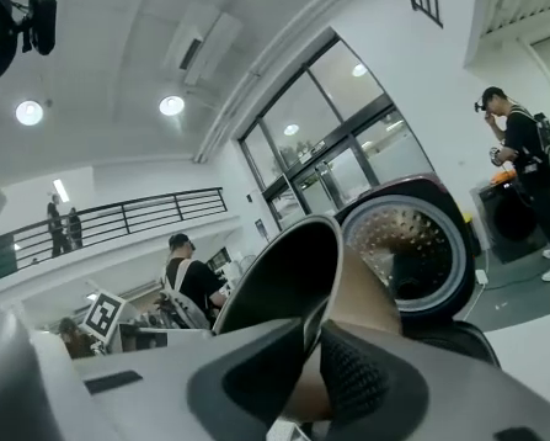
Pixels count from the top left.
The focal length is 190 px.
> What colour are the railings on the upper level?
The railings are black.
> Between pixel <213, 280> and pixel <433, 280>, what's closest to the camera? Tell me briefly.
Pixel <433, 280> is nearer.
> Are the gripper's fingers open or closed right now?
Closed on a cup-like object
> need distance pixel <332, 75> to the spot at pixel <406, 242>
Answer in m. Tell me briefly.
It comes to 3.97 m.
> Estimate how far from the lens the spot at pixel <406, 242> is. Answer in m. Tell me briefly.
Looks like 0.26 m.
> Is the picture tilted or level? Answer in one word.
Tilted
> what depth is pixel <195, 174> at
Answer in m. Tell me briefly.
I'd say 5.38 m.
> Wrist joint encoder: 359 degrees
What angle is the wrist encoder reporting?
359 degrees
